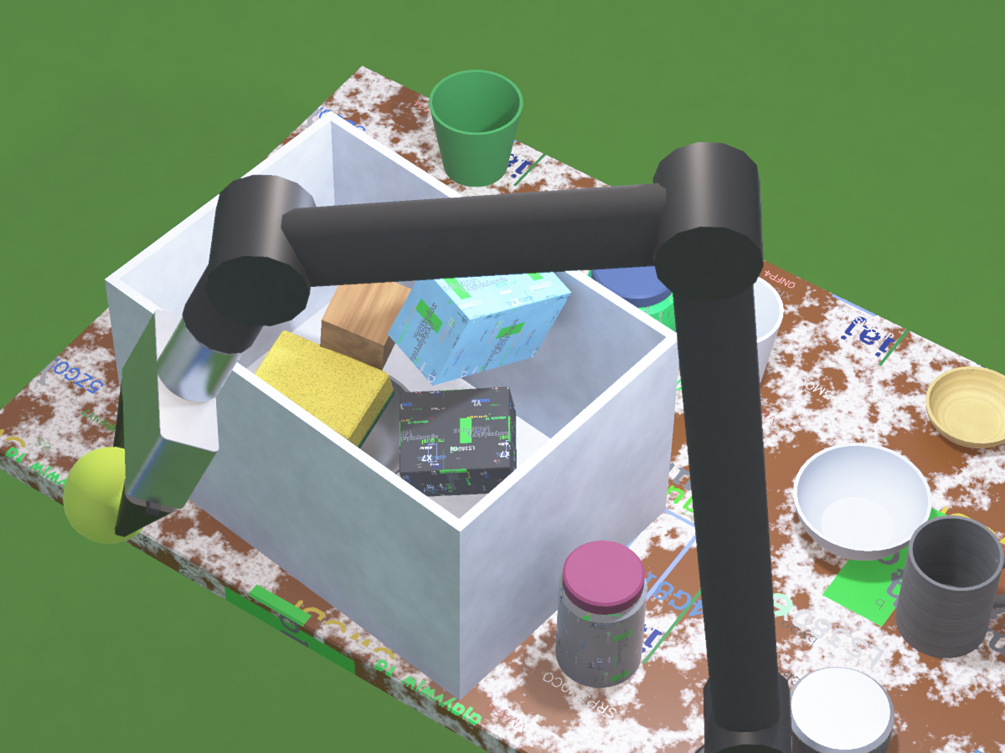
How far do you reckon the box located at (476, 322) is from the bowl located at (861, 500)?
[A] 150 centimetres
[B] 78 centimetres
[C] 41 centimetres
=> [C]
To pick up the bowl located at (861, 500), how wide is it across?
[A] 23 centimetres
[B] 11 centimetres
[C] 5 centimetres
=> [B]
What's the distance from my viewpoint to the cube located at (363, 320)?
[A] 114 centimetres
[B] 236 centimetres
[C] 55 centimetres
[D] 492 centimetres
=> [B]
